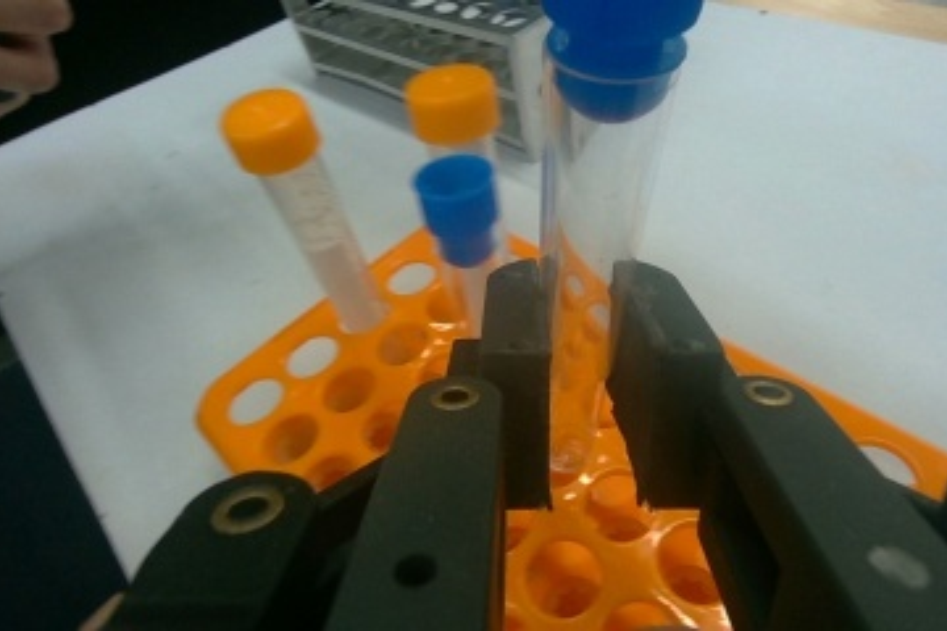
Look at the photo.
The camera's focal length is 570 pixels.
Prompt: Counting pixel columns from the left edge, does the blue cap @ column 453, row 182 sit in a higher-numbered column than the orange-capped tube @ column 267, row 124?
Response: yes

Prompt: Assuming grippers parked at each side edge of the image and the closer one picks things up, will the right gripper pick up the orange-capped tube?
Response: no

